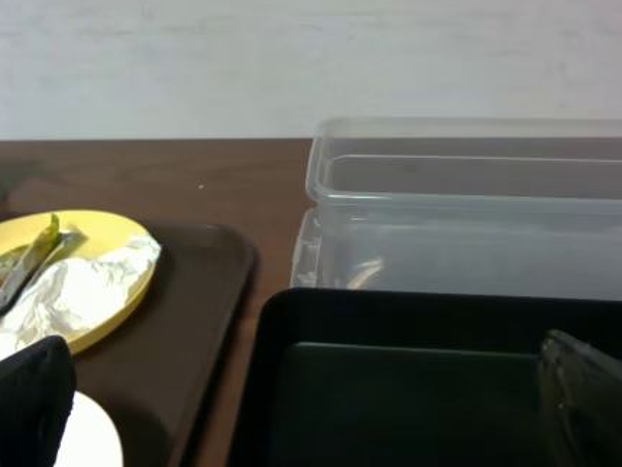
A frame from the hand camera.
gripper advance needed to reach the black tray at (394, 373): 15 cm
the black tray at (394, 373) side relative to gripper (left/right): right
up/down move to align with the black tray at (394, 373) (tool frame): 15 cm down
